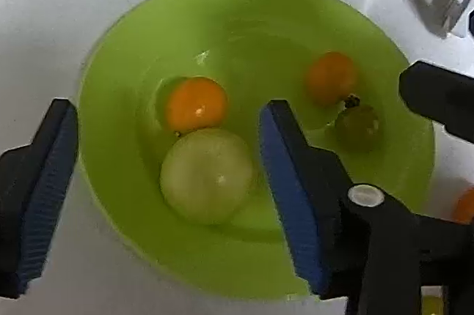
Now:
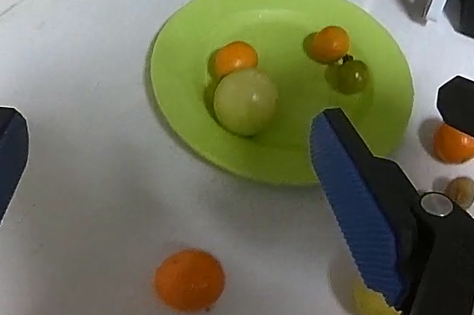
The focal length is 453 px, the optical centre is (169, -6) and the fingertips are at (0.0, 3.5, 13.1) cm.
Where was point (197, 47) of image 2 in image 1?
[147, 75]
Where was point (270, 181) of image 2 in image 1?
[237, 299]
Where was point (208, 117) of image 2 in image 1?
[154, 194]
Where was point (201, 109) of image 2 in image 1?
[145, 179]
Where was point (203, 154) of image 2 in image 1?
[145, 255]
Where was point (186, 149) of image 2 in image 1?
[122, 245]
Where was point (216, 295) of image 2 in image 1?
out of view
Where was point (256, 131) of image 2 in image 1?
[221, 220]
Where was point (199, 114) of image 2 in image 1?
[142, 188]
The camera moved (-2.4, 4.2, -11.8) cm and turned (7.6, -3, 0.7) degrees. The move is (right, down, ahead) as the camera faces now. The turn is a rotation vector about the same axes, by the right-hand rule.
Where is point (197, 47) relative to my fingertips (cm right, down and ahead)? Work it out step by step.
Match in image 1: (147, 75)
Lens distortion: small
Corrected for the turn = (147, 75) rotated by (-7.6, 3, -0.7) degrees = (172, 139)
Shift in y = 139 − 47 = 92 px
Pixels from centre = 139 − (-6) = 145 px
Depth = (focal length × move down − pixels from centre × move ahead) ÷ shift = (453 × 4.2 − 145 × (-11.8)) ÷ 92 = (1902.6 − (-1711)) ÷ 92 = 3613.6 ÷ 92 = 39.3 cm
Right of the camera = (x − centre x) × depth ÷ focal length = (197 − 169) × 39.3 ÷ 453 = 2.4 cm
Down from the camera = (y − centre y) × depth ÷ focal length = (47 − (-6)) × 39.3 ÷ 453 = 4.6 cm
From the fingertips = (right, down, depth) − fingertips = (2.4, 4.6, 39.3) − (0.0, 3.5, 13.1) = (2.4, 1.1, 26.2) cm
Between the fingers? no
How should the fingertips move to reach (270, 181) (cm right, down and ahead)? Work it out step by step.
Match in image 1: (237, 299)
Lens distortion: too large to triangulate
Depth ≈ 27.6 cm
Right of the camera ≈ 6.7 cm
Down from the camera ≈ 12.4 cm
From the fingertips = (right, down, depth) − fingertips = (6.7, 12.4, 27.6) − (0.0, 3.5, 13.1) = (6.7, 8.9, 14.5) cm
Between the fingers? no
